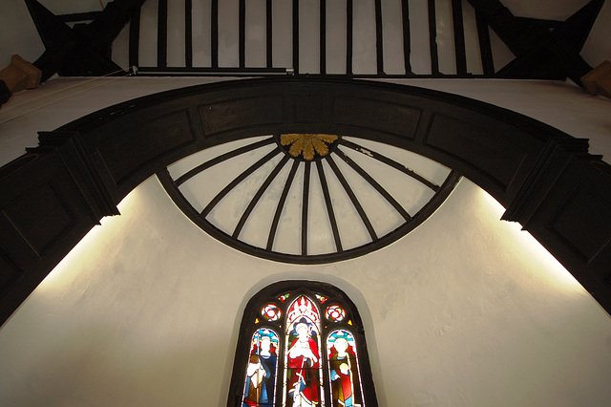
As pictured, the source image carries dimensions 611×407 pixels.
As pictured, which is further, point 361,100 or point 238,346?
point 238,346

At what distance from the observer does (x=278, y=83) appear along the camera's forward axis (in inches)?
188

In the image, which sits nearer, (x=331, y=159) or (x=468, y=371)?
(x=468, y=371)

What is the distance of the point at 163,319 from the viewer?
5.94 m

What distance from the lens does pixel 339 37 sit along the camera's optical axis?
231 inches

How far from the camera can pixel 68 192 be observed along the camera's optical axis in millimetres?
3422

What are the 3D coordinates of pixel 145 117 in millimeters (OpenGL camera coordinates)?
(-1583, 846, -4223)

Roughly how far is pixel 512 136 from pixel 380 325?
148 inches

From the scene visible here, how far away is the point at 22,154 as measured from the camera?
3432 mm

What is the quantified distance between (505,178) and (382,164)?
3.37m

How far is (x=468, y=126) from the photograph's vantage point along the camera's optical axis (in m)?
4.34

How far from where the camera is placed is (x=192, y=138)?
472cm

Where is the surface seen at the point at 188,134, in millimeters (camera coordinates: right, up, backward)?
(-1282, 759, -4676)

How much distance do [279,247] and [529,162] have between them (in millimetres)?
4871

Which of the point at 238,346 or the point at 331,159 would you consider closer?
the point at 238,346

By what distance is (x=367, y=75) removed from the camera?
5129mm

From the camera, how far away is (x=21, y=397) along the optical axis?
3996 mm

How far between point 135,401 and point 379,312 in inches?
146

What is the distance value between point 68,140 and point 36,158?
0.97ft

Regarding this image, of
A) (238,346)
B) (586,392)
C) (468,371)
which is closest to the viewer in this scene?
(586,392)

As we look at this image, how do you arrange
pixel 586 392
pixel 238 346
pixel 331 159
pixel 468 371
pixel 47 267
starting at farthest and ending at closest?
1. pixel 331 159
2. pixel 238 346
3. pixel 468 371
4. pixel 586 392
5. pixel 47 267

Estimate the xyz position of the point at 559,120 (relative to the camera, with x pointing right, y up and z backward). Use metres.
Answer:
(2.43, 0.79, -4.07)

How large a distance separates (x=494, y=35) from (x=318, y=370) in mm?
5178
